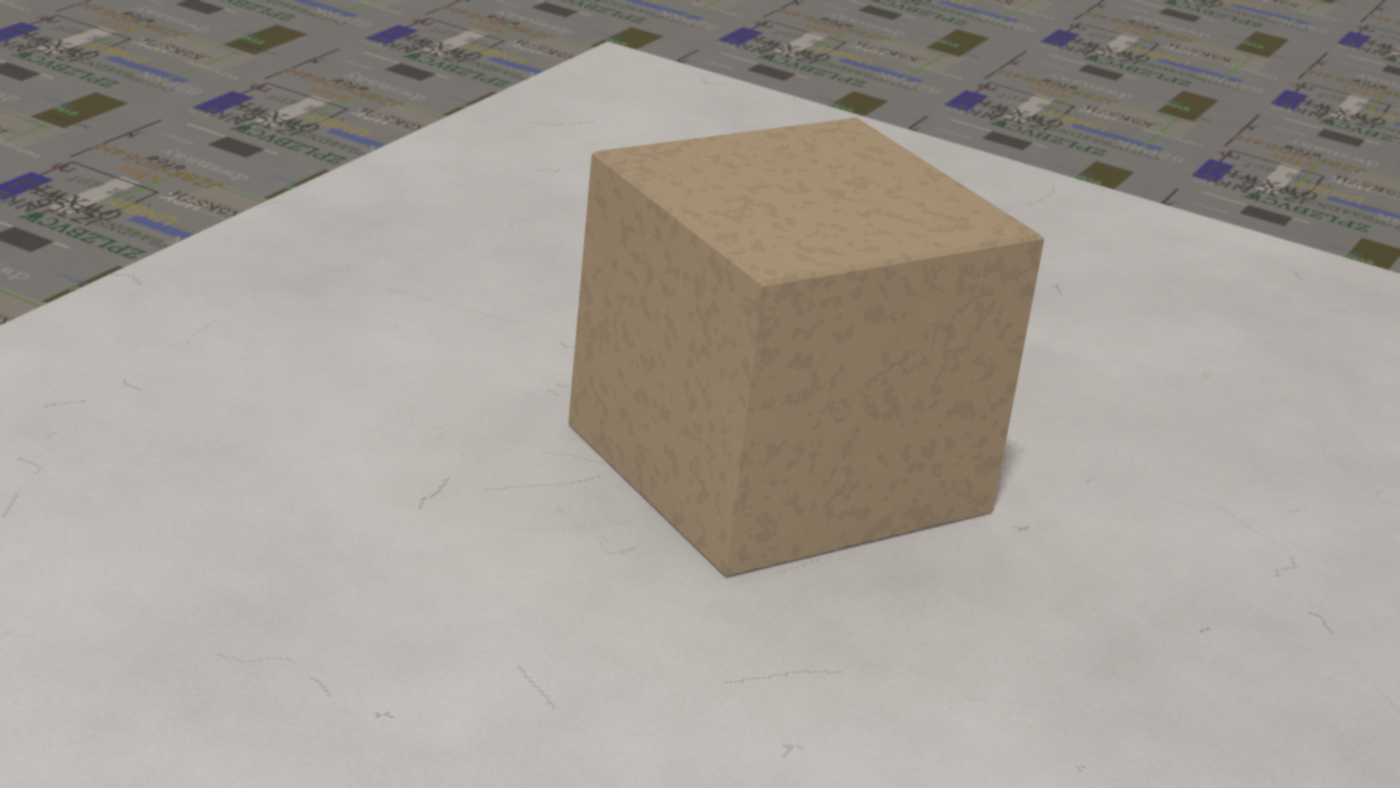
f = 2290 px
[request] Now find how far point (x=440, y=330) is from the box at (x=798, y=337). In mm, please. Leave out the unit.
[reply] 125
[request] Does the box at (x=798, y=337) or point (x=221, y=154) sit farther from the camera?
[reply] point (x=221, y=154)
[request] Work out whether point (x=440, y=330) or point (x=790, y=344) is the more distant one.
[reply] point (x=440, y=330)
